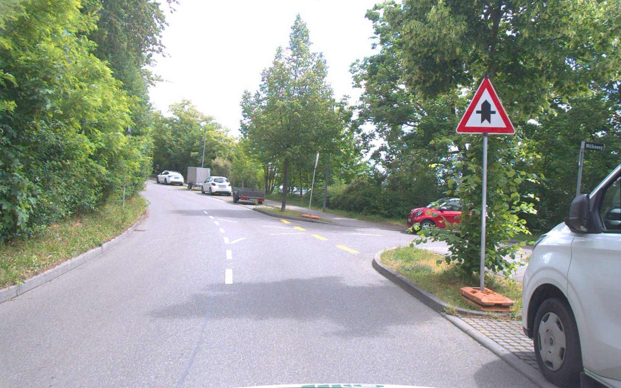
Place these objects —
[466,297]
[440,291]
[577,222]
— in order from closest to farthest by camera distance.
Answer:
[577,222] < [466,297] < [440,291]

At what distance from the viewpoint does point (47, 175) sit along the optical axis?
926 cm

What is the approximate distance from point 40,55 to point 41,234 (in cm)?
333

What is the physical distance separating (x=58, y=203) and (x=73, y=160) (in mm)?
903

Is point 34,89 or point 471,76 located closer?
point 34,89

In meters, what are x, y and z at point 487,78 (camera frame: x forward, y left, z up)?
(8.70, -2.86, 1.79)

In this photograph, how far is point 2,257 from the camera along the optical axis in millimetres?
7548

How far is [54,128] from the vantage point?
8.02 m

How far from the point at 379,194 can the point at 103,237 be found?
53.2 ft

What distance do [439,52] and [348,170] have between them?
26.0 meters

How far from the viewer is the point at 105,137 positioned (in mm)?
12355

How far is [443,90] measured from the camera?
8748 millimetres

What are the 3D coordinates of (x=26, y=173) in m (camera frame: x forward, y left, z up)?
(8.62, 4.78, 0.27)

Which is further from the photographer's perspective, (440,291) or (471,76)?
(471,76)

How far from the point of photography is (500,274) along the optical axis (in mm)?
9858

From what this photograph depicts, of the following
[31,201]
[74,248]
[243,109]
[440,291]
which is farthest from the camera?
[243,109]

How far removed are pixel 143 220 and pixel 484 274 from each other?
14974 mm

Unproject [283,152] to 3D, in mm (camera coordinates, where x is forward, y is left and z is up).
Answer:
(27444, 1677, 1908)

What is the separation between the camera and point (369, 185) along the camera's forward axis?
2645cm

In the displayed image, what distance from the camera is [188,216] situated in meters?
22.9

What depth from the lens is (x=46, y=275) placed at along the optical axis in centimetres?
799

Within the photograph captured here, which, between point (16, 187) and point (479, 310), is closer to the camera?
point (479, 310)

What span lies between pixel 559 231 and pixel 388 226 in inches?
733
